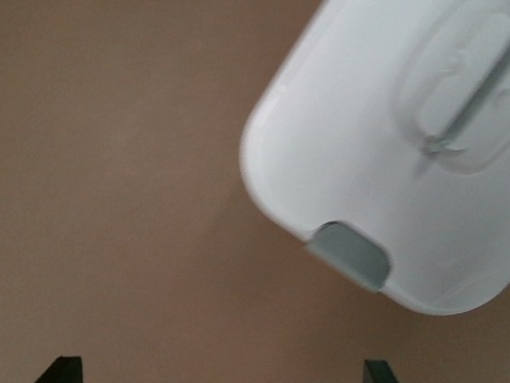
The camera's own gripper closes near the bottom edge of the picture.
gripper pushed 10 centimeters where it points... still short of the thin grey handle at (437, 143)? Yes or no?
yes
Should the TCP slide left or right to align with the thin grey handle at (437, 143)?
right
